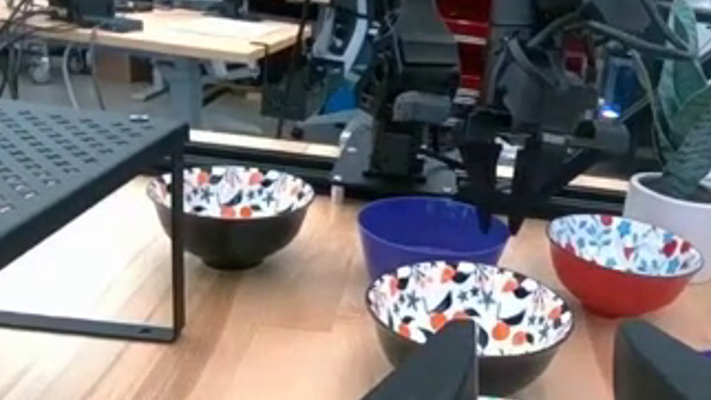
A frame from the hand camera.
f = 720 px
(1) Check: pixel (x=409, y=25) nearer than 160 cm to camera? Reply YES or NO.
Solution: YES
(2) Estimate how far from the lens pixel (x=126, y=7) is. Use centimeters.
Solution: Somewhere near 236.2 cm.
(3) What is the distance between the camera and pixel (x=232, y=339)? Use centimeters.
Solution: Somewhere near 47.3 cm.
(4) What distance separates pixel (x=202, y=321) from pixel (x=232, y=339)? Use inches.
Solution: Around 1.2 in, point to point.
